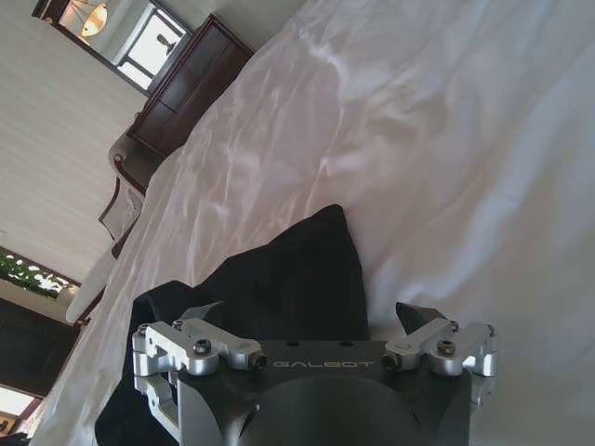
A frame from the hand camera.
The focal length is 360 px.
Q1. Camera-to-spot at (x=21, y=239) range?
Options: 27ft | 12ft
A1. 12ft

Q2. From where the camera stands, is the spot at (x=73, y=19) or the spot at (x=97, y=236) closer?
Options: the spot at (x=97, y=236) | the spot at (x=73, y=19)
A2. the spot at (x=73, y=19)

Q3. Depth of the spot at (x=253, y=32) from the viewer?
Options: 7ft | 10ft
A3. 10ft

